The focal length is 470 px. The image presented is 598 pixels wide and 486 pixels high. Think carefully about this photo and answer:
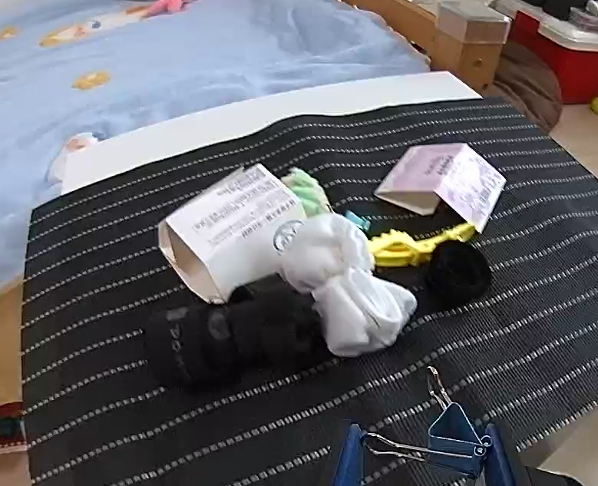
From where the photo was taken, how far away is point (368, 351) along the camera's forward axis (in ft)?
0.71

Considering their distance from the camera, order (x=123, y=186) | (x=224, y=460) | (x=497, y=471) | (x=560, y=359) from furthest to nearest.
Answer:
(x=123, y=186), (x=560, y=359), (x=224, y=460), (x=497, y=471)

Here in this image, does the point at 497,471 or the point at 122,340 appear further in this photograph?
the point at 122,340

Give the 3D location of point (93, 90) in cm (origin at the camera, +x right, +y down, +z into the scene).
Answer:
(-33.1, -24.3, 66.7)

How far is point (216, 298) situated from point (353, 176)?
0.451ft

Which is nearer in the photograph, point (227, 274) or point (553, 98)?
point (227, 274)

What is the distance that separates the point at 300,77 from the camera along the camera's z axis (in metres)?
0.52

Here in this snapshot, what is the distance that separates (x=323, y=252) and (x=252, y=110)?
0.752 ft

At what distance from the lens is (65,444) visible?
0.20m

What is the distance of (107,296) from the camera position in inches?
10.49

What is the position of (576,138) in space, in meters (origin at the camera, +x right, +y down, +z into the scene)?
(0.856, -0.368, 1.301)

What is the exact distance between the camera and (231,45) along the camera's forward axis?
731 mm

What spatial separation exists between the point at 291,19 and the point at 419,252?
637 millimetres

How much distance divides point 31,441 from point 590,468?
2.507 feet

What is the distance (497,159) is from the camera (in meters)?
0.34

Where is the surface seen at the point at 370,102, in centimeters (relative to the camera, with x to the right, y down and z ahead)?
(5.9, -12.9, 41.7)

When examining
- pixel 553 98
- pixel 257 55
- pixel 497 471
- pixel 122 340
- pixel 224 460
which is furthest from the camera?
pixel 553 98

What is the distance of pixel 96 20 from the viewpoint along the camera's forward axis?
3.244 feet

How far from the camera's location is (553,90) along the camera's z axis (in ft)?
4.27

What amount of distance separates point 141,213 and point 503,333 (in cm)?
24.5

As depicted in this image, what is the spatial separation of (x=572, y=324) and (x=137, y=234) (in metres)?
0.28

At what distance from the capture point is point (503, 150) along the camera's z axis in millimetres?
354

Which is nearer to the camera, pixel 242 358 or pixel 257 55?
pixel 242 358
